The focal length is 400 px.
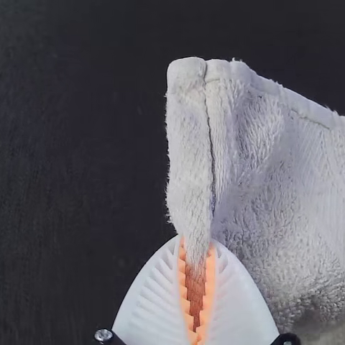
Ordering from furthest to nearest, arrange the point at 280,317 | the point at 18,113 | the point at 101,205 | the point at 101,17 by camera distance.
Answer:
the point at 101,17 > the point at 18,113 > the point at 101,205 > the point at 280,317

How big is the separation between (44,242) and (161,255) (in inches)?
4.16

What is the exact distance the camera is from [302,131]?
0.521 ft

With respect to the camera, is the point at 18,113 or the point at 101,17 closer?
the point at 18,113

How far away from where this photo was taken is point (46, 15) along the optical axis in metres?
0.26

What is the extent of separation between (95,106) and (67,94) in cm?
2.1

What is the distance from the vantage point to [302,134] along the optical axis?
158mm

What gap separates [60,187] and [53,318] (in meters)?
0.07

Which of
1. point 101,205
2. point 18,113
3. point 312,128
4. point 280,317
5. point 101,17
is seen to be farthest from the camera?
point 101,17

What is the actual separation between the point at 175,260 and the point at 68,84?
0.16m

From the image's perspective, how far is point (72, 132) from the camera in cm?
21.9

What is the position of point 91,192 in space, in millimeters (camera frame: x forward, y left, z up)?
(204, 43, -11)

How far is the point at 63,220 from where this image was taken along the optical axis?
0.20 metres

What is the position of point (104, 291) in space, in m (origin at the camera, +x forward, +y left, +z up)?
(0.183, 0.034, -0.058)

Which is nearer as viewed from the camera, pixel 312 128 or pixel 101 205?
pixel 312 128

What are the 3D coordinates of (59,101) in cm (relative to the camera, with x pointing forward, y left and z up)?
(22.8, 6.9, 4.3)

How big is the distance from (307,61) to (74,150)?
6.26 inches

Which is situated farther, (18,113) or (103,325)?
(18,113)

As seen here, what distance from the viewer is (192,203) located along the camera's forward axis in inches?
4.87

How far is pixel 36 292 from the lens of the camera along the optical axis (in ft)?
0.60

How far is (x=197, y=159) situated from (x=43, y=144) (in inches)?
4.70

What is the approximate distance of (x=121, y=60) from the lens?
0.790 ft

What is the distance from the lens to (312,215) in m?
0.15
